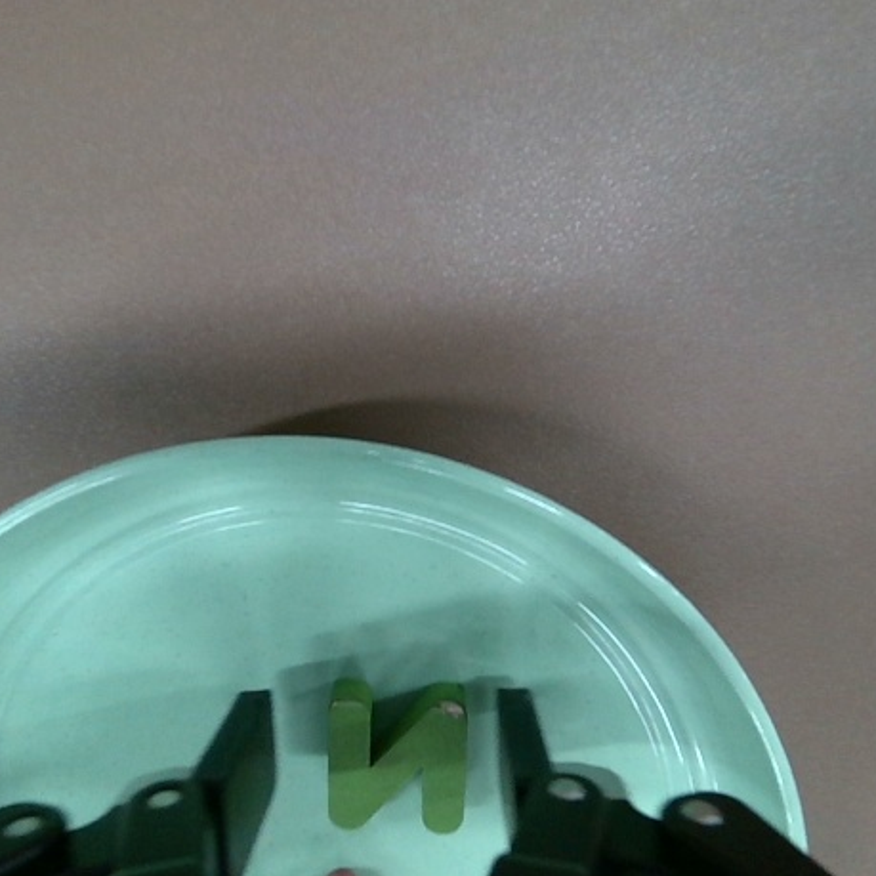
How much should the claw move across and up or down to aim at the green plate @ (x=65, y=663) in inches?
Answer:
left by 2.7 inches; up by 0.6 inches
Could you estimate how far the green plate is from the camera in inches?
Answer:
6.3 inches
